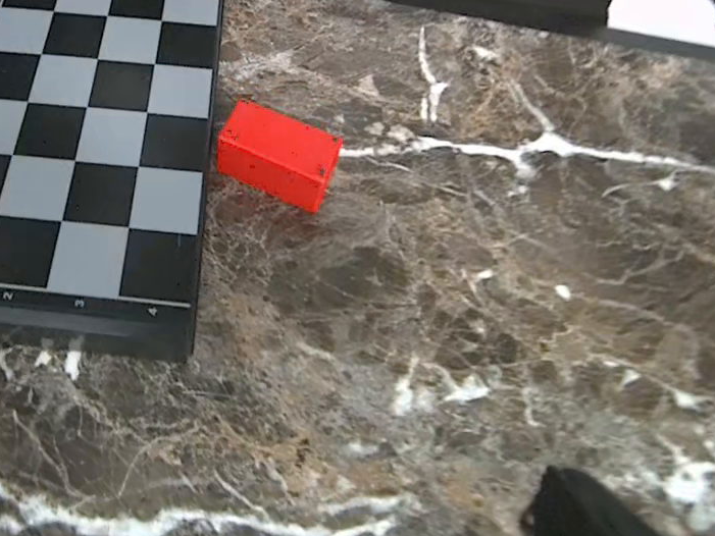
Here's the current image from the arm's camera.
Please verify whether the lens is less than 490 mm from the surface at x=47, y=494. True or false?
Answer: True
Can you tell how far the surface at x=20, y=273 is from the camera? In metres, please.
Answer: 0.28 m
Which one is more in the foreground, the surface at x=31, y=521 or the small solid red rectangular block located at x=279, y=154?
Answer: The surface at x=31, y=521
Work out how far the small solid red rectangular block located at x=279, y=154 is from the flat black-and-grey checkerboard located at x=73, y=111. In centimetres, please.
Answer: 11 cm
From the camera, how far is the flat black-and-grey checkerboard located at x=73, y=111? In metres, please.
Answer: 0.32 m
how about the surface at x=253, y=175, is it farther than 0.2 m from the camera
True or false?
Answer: True
